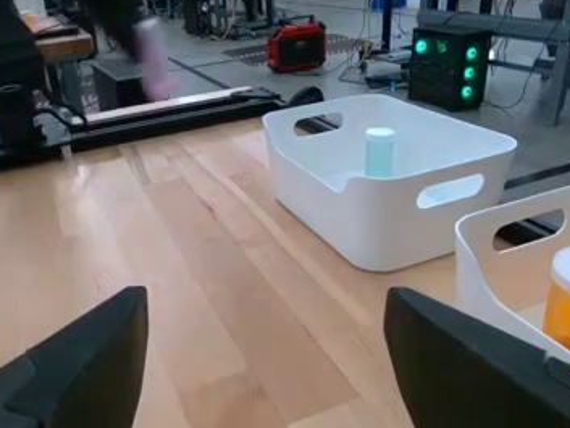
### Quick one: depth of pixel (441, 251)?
42.4 cm.

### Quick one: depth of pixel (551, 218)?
43.5 cm.

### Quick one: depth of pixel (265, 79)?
326.0 cm.

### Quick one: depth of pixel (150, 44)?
43.7 cm.

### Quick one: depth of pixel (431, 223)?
40.2 cm.

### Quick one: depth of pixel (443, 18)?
308.3 cm.

